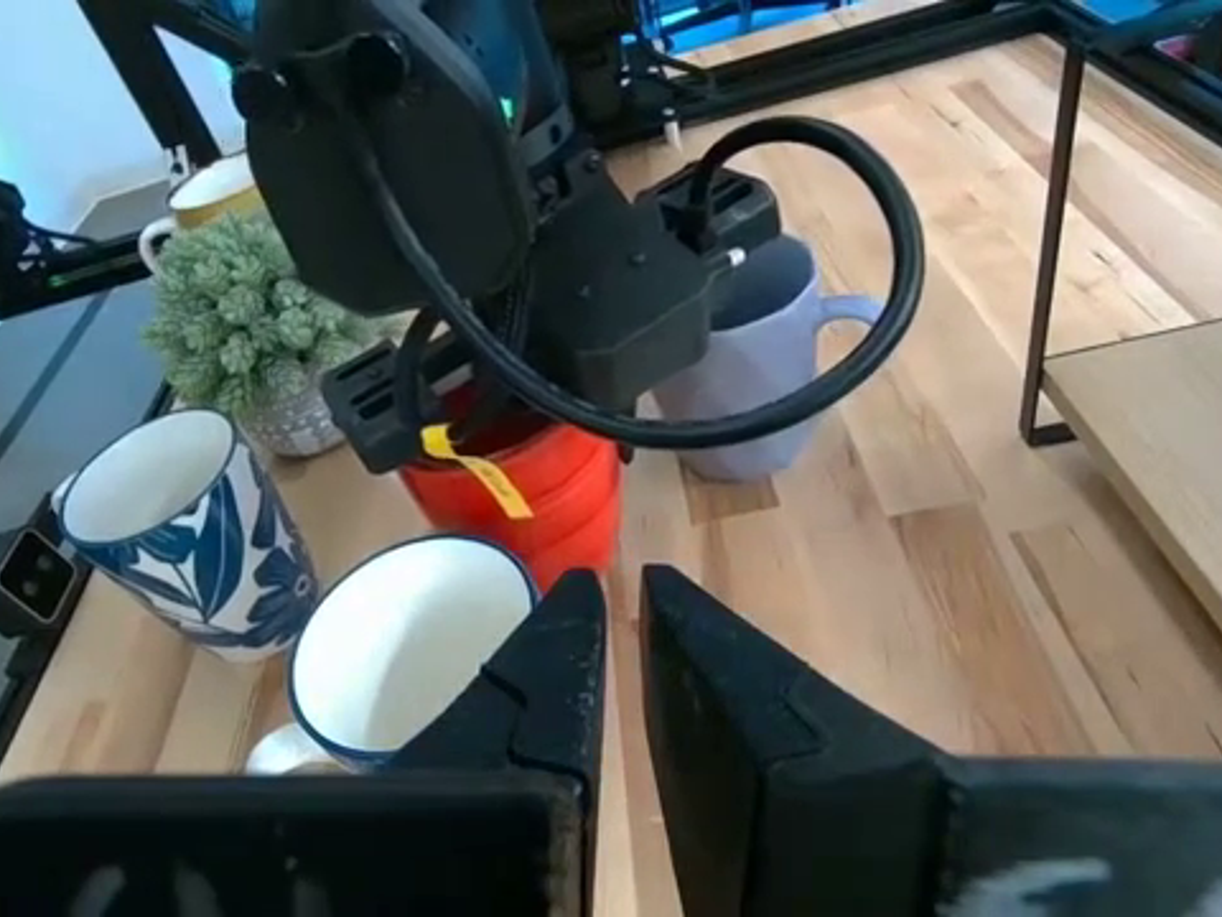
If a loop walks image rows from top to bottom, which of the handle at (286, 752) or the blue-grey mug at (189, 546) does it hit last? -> the handle
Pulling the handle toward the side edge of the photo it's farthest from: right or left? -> right
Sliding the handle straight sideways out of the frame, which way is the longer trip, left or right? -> right
